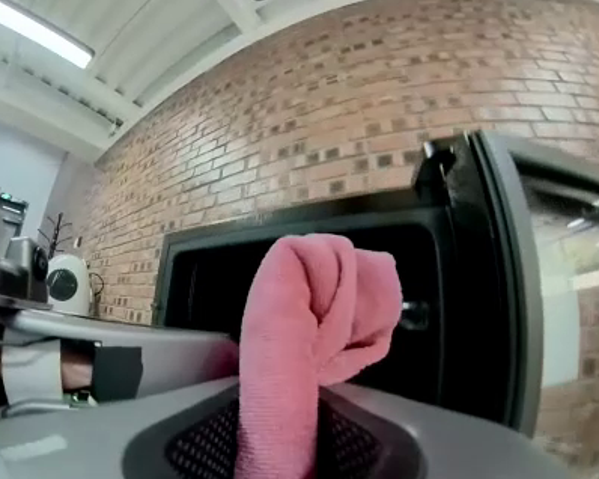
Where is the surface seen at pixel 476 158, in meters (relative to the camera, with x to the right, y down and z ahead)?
(0.106, -0.050, 0.118)

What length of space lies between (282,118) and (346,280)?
860 mm

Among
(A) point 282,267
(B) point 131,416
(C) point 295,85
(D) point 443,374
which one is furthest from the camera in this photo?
(C) point 295,85

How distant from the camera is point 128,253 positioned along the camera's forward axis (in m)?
1.027

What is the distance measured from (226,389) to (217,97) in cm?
137.3

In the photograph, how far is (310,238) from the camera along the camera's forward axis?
104 millimetres

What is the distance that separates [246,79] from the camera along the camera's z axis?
3.372 feet

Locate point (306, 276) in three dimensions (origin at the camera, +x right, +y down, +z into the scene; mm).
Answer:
(3, 16, 96)

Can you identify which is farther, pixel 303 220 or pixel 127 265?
pixel 127 265

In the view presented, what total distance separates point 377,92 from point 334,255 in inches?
31.08

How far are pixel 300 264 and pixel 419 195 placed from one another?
0.132 metres

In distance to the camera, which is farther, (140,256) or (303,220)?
(140,256)

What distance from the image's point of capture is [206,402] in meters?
0.063

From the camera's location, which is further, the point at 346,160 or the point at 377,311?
the point at 346,160

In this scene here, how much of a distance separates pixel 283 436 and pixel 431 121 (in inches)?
29.62

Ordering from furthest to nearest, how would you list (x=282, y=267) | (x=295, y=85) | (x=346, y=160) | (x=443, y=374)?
(x=295, y=85), (x=346, y=160), (x=443, y=374), (x=282, y=267)

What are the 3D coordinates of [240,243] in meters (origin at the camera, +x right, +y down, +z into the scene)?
(-0.063, 0.003, 0.238)

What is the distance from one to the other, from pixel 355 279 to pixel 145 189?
4.628 feet

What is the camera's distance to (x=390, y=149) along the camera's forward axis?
23.53 inches

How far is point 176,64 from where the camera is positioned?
1598mm

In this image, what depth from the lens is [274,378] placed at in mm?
68

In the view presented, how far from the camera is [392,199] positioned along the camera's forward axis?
18.3 cm

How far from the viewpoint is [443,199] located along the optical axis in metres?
0.165
